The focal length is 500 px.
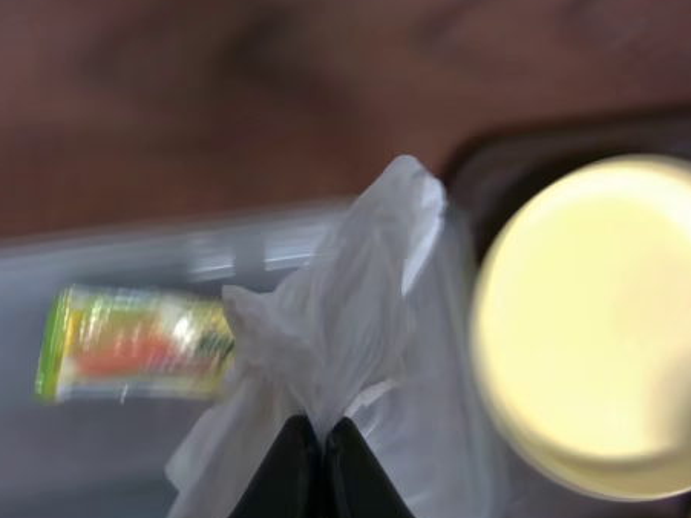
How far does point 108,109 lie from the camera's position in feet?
0.886

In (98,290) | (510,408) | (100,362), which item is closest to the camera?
(100,362)

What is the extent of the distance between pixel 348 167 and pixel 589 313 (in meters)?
0.164

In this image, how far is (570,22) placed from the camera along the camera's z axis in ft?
1.027

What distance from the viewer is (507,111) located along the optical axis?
30.3 cm

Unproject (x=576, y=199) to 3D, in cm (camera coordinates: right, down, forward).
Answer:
(13.1, -3.4, 29.2)

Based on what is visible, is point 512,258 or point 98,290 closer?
point 98,290

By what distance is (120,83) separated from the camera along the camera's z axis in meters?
0.272

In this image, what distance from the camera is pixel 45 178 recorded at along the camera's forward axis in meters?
0.262

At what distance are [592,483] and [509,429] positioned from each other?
5.2cm

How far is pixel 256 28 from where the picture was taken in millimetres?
286

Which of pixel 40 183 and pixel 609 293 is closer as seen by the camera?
pixel 40 183

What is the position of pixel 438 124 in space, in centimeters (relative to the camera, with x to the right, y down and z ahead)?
(5.4, -7.9, 29.7)

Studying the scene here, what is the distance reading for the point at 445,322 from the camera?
0.930 ft

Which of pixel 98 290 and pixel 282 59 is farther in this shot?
pixel 282 59

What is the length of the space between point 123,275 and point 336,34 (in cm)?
18.4

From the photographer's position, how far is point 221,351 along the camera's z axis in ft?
0.809

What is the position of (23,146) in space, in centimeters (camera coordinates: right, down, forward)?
(-17.7, -6.2, 26.1)

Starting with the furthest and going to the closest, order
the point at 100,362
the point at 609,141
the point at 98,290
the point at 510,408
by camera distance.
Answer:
the point at 609,141, the point at 510,408, the point at 98,290, the point at 100,362

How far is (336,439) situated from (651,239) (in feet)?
0.957

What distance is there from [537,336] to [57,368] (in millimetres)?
259

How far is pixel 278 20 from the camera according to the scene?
28.8cm

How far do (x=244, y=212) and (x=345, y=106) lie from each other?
0.280 feet
